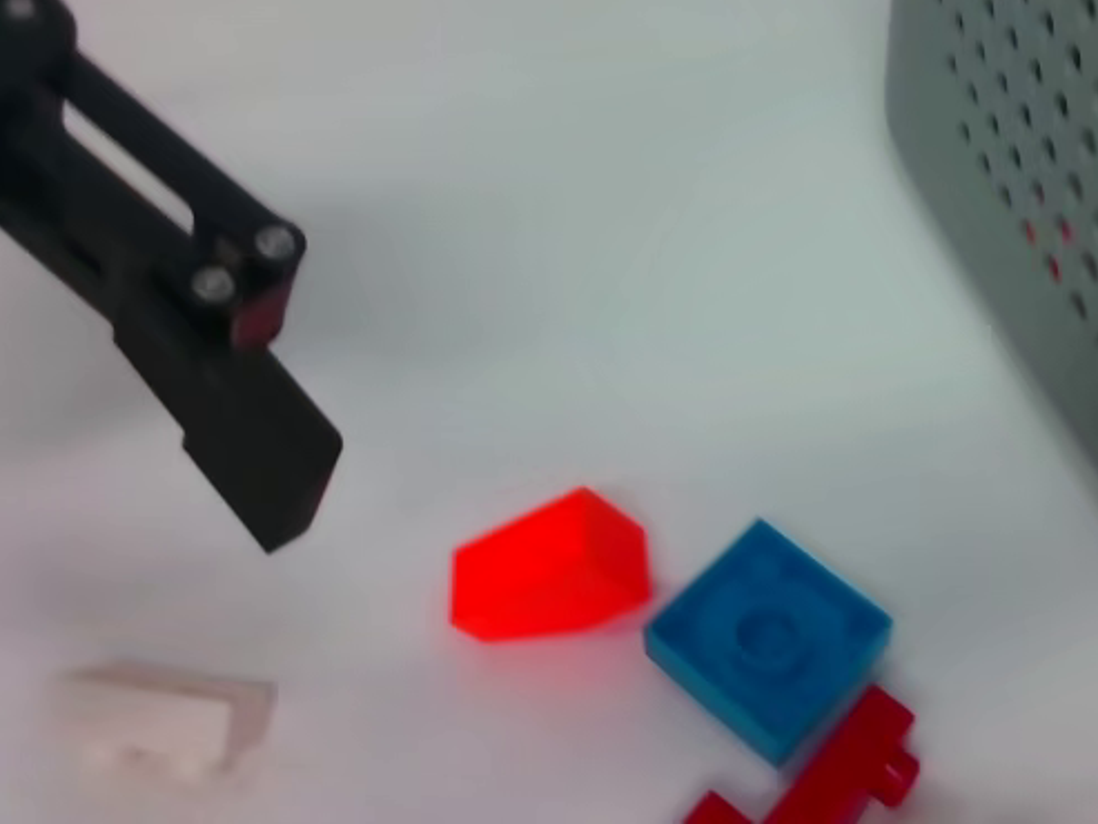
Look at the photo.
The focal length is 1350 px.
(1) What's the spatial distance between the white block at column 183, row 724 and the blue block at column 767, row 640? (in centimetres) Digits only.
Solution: 10.0
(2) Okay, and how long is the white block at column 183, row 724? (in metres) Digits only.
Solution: 0.038
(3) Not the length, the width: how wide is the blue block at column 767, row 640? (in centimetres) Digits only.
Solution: 3.4
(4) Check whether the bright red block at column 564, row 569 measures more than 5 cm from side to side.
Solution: no
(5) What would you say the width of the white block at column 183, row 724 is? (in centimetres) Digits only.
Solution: 1.7
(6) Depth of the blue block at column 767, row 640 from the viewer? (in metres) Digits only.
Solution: 0.239
